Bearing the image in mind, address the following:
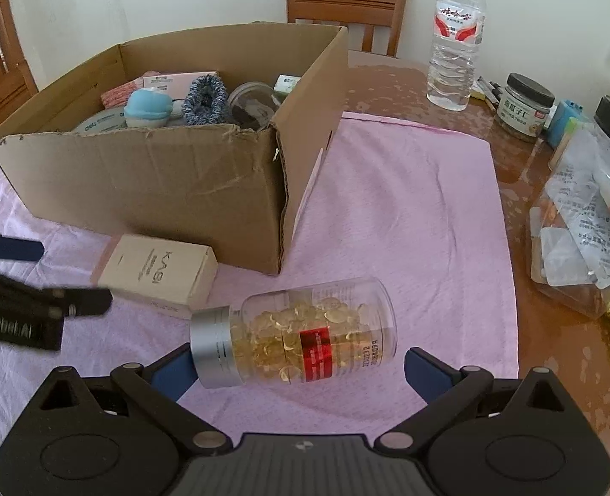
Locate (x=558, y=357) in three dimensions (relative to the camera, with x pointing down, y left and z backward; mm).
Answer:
(72, -178, -158)

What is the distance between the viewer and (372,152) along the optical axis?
0.283 meters

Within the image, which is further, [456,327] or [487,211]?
[487,211]

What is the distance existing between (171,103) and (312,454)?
29.3 cm

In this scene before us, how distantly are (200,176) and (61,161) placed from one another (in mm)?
108

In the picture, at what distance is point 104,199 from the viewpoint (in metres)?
0.175

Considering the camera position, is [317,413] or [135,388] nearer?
[135,388]

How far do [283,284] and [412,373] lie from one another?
0.327 feet

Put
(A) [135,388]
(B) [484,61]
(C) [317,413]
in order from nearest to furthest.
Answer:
(A) [135,388] < (C) [317,413] < (B) [484,61]

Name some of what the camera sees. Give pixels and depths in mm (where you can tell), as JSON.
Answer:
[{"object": "chair", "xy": [346, 13], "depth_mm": 821}, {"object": "bare wooden table", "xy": [570, 323], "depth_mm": 174}, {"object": "dark-lidded jar", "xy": [525, 109], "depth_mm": 308}, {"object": "pink cloth", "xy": [399, 220], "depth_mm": 229}, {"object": "water bottle", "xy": [453, 47]}]

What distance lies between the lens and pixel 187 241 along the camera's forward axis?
19.0 cm

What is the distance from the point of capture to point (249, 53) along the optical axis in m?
0.285

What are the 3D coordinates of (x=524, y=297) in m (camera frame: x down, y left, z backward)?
(0.032, -0.161, -0.189)

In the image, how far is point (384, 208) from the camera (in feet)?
0.778

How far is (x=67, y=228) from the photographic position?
0.747ft

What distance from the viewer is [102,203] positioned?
180 mm

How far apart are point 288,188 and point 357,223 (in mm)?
94

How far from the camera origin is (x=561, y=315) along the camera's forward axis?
0.585ft
